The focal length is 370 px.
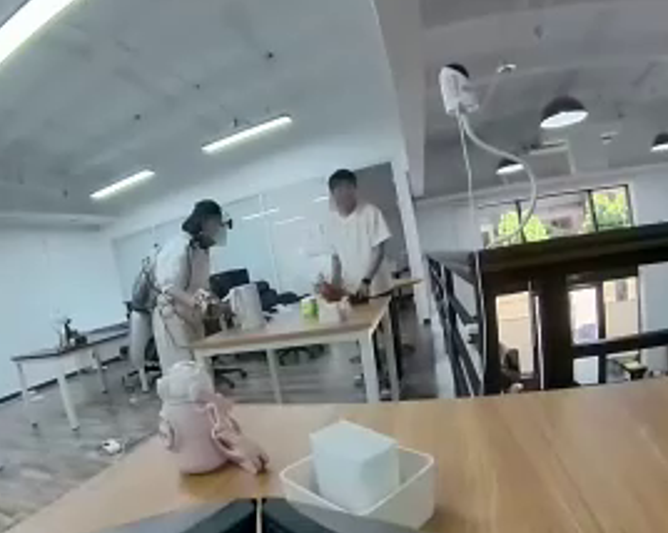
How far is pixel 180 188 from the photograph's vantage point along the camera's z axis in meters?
5.739

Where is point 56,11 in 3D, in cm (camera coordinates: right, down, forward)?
(-146.9, -152.6, 161.1)

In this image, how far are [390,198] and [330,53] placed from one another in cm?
198.1

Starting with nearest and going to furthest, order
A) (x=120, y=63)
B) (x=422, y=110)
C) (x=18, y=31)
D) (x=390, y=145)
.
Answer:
(x=18, y=31) → (x=422, y=110) → (x=120, y=63) → (x=390, y=145)

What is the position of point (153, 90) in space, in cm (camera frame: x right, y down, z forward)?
(-216.5, -228.1, 425.8)

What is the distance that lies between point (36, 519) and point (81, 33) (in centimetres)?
415.3

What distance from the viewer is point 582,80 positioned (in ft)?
16.317

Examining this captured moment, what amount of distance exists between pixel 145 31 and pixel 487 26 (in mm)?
3609

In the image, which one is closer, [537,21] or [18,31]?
[18,31]

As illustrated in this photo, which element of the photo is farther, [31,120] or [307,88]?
[307,88]

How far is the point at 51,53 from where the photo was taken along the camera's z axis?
2.942 metres

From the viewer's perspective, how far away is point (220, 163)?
5.628 meters

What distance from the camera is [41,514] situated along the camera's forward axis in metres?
0.371

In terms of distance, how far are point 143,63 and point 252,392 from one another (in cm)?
378.0

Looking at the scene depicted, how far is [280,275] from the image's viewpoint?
5387mm

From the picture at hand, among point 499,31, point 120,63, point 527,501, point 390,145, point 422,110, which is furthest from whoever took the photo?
point 390,145

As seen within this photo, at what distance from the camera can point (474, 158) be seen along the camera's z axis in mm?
5660

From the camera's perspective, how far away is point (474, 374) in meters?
1.230

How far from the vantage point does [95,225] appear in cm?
564.0

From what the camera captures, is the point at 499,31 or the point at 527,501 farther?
the point at 499,31

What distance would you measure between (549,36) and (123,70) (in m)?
4.948

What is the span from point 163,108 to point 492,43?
4.209 meters

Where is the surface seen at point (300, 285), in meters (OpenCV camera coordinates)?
(-0.467, 0.257, 5.320)
